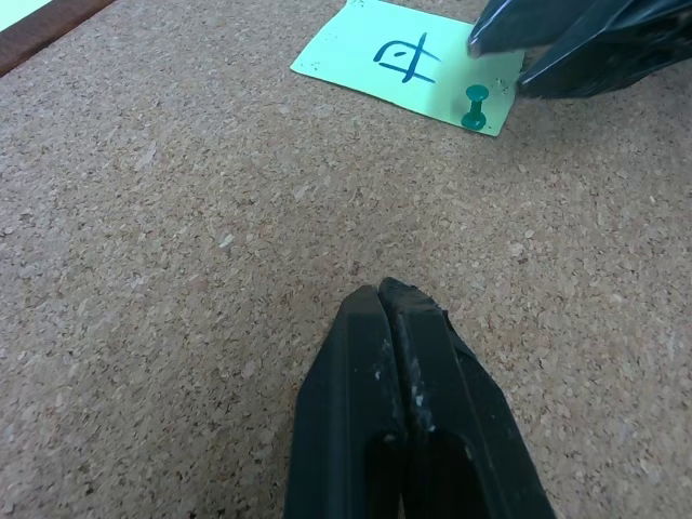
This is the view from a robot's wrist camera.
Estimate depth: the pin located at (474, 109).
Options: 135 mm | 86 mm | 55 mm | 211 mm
135 mm
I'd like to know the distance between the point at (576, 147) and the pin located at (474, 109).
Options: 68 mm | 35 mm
35 mm
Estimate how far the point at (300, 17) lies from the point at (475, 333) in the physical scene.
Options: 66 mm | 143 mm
143 mm
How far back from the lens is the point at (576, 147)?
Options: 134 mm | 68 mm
134 mm
